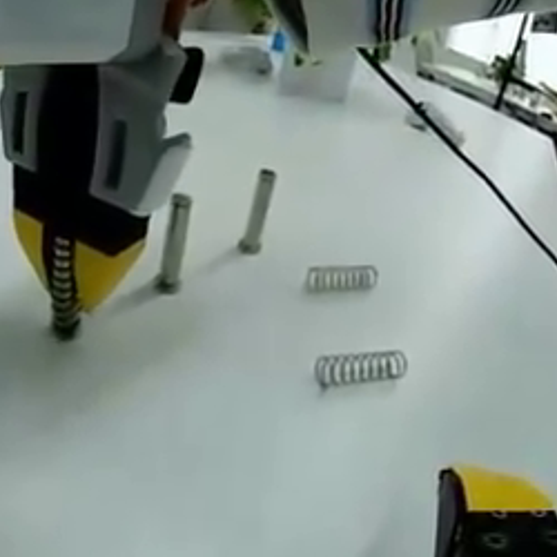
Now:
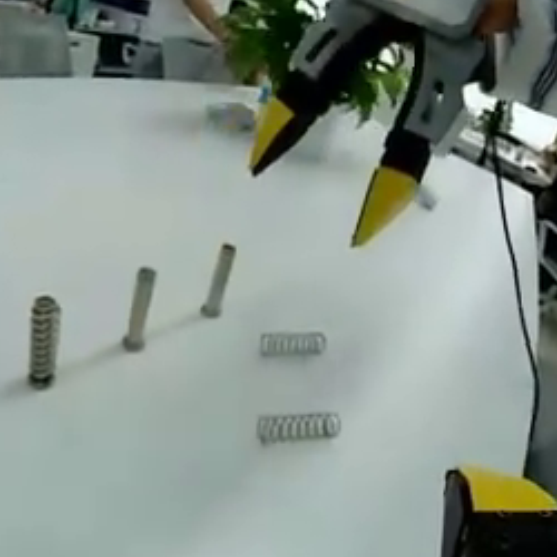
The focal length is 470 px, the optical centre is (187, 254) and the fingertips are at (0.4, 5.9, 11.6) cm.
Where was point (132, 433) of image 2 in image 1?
[173, 385]
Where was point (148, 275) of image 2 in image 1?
[183, 202]
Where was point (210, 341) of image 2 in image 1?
[251, 279]
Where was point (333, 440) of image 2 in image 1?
[398, 382]
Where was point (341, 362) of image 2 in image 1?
[396, 297]
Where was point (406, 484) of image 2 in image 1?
[475, 425]
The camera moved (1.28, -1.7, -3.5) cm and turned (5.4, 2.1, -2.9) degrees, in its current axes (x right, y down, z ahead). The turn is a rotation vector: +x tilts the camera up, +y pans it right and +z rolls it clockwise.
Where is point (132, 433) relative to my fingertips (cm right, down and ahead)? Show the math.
In image 1: (173, 385)
Lens distortion: too large to triangulate
Estimated depth ~ 24.5 cm
Right of the camera ~ -3.0 cm
Down from the camera ~ 9.9 cm
Offset = (right, down, depth) - fingertips = (-3.0, 9.9, 24.5) - (0.4, 5.9, 11.6) = (-3.4, 4.0, 12.9) cm
Would closing now pinch that exact spot? no
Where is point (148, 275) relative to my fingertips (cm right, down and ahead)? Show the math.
In image 1: (183, 202)
Lens distortion: small
Corrected for the turn = (183, 202) rotated by (-5.4, -2.1, 2.9) degrees = (167, 246)
Parallax in y = 246 - 275 = -29 px
Pixels from centre = 246 - 254 = -8 px
Depth = (focal length * move down - pixels from centre * move ahead) / parallax = (470 * (-1.7) - (-8) * (-3.5)) / (-29) = (-799 - 28) / (-29) = -827 / (-29) = 28.5 cm
Right of the camera = (x - centre x) * depth / focal length = (148 - 187) * 28.5 / 470 = -2.4 cm
Down from the camera = (y - centre y) * depth / focal length = (275 - 254) * 28.5 / 470 = 1.3 cm
Offset = (right, down, depth) - fingertips = (-2.4, 1.3, 28.5) - (0.4, 5.9, 11.6) = (-2.8, -4.6, 16.9) cm
Would closing now pinch that exact spot? no
